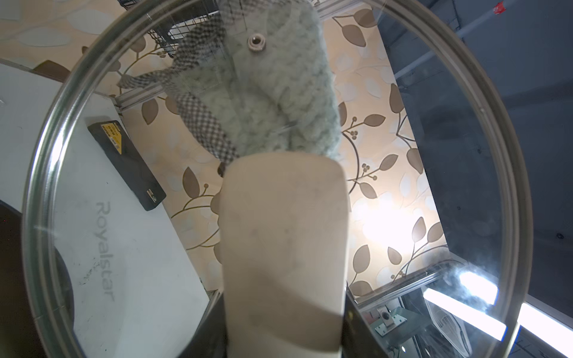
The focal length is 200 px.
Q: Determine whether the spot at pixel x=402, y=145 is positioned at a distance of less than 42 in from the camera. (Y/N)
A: Y
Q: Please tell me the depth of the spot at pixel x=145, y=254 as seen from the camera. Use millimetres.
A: 521 mm
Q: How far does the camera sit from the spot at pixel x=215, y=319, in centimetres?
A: 7.1 cm
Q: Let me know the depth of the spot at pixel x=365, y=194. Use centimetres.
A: 75.1 cm
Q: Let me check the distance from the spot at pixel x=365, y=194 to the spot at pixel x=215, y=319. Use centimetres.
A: 75.4 cm
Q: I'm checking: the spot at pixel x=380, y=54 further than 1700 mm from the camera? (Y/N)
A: N
